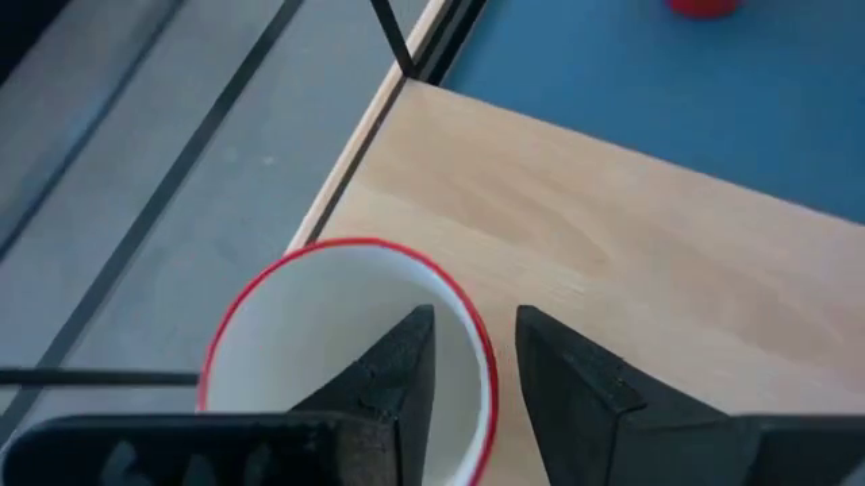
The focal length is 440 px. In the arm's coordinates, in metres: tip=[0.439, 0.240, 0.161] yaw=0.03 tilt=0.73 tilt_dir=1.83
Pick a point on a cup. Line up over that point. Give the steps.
Cup: pixel (311, 315)
Going straight down, the gripper lands at: (478, 327)
Gap right in the image ~ -0.054 m
Gap up in the image ~ 0.008 m
Image right, in the arm's axes = (cos(yaw), sin(yaw)) = (cos(0.03), sin(0.03)) = (1.000, 0.030)
Image up, in the arm's axes = (-sin(yaw), cos(yaw)) = (-0.030, 1.000)
Move = gap right * image right + gap up * image up = -0.054 * (1.000, 0.030) + 0.008 * (-0.030, 1.000) = (-0.054, 0.006) m
Goal = tip + move = (0.439, 0.240) + (-0.054, 0.006) = (0.385, 0.246) m
Distance to move = sqrt((-0.054)**2 + 0.006**2) = 0.054 m
Already lined up (within 0.02 m)? 0.054 >= 0.02, so no
